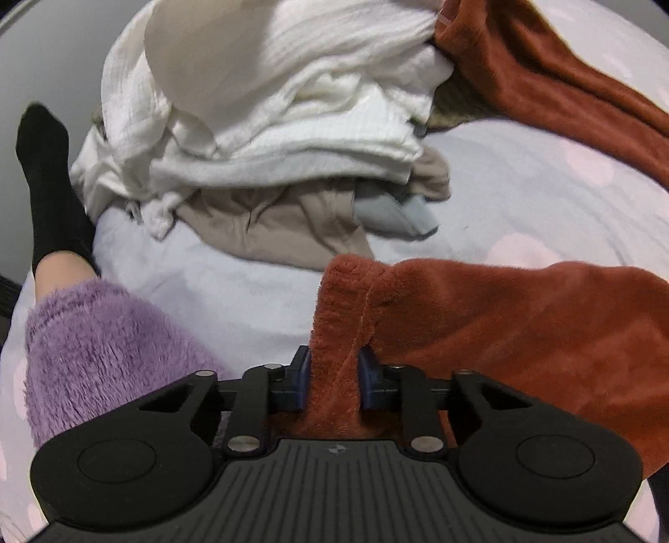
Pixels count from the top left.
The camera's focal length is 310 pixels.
(1) If I'm looking through this camera, how far away is the spot at pixel (x=476, y=442)? (Unit: centimeters) Number only.
Solution: 6
(2) How far into the scene is the spot at pixel (x=235, y=113), counting from the camera? (Unit: centimeters) Number only.
Solution: 18
(3) Give me the range from the camera to the spot at pixel (x=224, y=311). (Unit: centimeters) Number only.
Solution: 19
(4) How much further from the lens than the spot at pixel (x=275, y=293) is the spot at pixel (x=454, y=89)? (Unit: centimeters) Number only.
Solution: 4
(5) How far is the spot at pixel (x=379, y=161) from where the picture was taken? (Unit: centimeters) Number only.
Solution: 17
(6) Could you estimate how far the spot at pixel (x=177, y=79) is from the camera? (Unit: centimeters) Number only.
Solution: 15
